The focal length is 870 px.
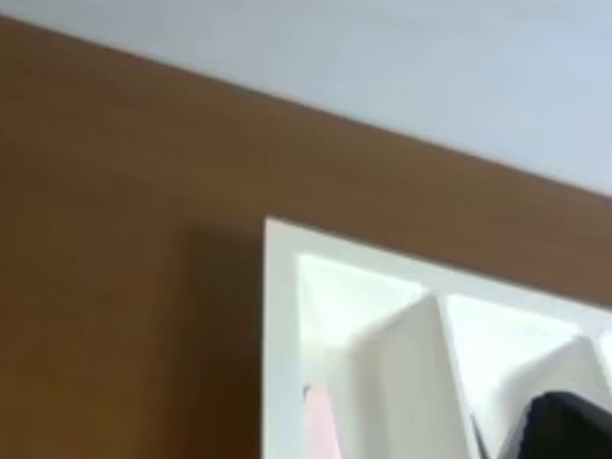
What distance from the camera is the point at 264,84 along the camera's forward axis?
667mm

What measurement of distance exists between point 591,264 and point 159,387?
34.1cm

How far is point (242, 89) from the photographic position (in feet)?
2.159

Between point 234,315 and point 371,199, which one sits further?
point 371,199

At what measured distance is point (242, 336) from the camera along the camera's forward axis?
469 mm

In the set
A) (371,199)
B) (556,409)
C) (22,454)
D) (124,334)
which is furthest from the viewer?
(371,199)

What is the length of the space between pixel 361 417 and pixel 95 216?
7.08 inches

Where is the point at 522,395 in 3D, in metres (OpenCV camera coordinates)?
(0.108, 0.085, 0.501)

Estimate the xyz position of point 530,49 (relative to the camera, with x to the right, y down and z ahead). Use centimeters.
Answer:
(15.4, -12.8, 65.1)

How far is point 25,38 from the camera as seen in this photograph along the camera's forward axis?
60.9 cm

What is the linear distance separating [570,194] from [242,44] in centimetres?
26.9

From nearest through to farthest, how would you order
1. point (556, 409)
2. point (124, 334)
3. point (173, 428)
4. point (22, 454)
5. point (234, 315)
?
point (556, 409) → point (22, 454) → point (173, 428) → point (124, 334) → point (234, 315)

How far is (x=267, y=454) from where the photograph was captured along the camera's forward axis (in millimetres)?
359

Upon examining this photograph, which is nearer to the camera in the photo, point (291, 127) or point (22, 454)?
point (22, 454)

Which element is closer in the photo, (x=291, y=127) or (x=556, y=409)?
(x=556, y=409)

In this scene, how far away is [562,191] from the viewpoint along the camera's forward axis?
2.305 ft

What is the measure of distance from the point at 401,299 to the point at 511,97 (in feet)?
0.855

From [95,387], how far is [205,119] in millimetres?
256

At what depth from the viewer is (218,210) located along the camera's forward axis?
21.31 inches

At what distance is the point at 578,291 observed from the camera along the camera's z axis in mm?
611

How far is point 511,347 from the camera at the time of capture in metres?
0.490

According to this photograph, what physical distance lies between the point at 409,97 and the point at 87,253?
0.303 metres

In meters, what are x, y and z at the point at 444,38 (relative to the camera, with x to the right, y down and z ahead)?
(0.095, -0.137, 0.645)
